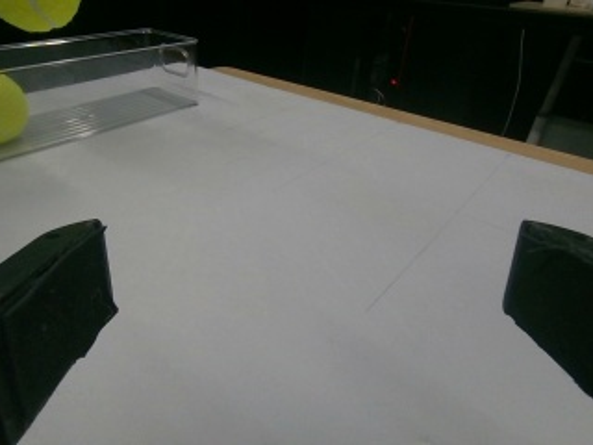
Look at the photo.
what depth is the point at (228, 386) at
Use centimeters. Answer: Roughly 17.1 centimeters.
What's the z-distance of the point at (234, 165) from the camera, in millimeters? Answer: Roughly 347 millimeters.
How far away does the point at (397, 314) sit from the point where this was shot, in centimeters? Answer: Roughly 21.4 centimeters.
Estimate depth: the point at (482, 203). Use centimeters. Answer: Roughly 32.0 centimeters.
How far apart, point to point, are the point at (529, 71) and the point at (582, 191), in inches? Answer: Roughly 46.7 inches.
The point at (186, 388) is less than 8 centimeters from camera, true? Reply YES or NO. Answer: NO.
